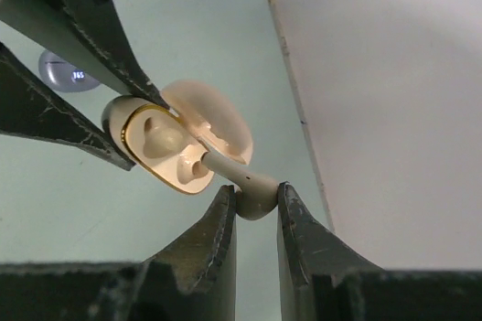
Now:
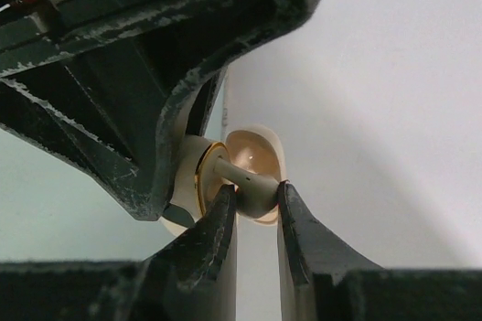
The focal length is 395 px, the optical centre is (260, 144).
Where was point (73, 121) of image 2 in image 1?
moved
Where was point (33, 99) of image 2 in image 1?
moved
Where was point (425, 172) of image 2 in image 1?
out of view
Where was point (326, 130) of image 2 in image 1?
[388, 23]
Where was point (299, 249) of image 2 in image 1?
on the gripper
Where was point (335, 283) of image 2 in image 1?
on the gripper
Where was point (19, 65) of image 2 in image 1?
moved
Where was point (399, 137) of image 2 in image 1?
[473, 3]
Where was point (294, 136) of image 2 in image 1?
[357, 42]
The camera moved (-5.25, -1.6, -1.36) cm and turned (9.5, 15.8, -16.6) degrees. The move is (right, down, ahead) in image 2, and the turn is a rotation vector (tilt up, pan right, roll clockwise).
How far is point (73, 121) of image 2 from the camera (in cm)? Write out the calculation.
Same point in image 1: it moved, so can't triangulate
Estimated depth ≈ 11.2 cm
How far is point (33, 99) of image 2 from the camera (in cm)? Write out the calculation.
Same point in image 1: it moved, so can't triangulate
Estimated depth ≈ 10.5 cm
